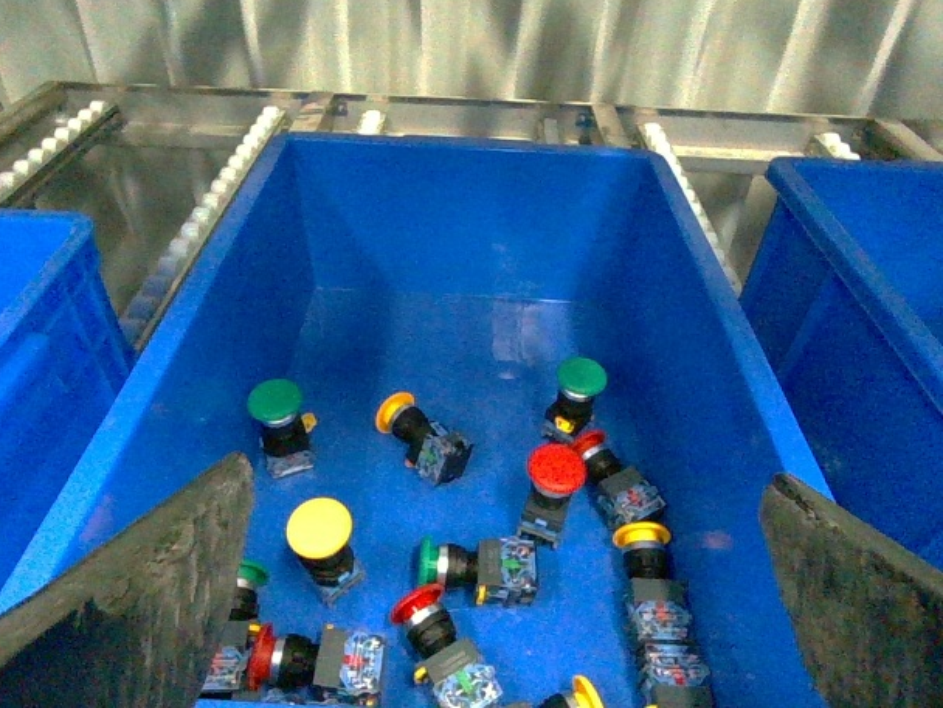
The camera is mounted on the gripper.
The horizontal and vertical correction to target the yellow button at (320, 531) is 83 mm left and 206 mm down.
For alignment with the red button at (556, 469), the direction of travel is right.
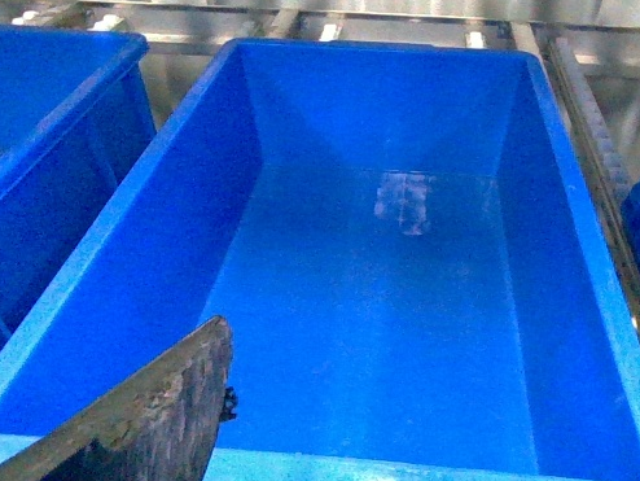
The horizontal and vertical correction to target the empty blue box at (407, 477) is 3 mm left and 131 mm down.
